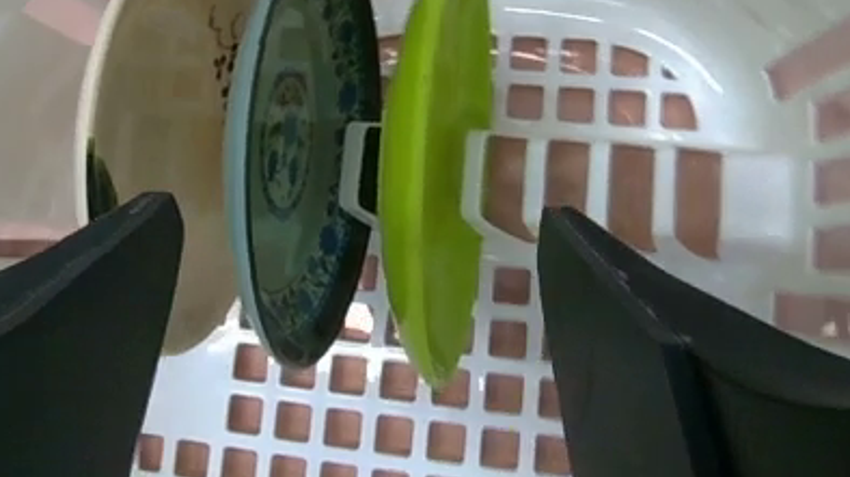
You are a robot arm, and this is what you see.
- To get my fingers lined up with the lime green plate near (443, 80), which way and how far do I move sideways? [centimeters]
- 2.1 centimeters to the right.
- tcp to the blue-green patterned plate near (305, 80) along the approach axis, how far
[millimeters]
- 120 millimeters.
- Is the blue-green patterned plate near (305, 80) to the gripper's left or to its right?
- Left.
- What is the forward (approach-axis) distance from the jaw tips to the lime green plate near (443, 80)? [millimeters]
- 82 millimeters.
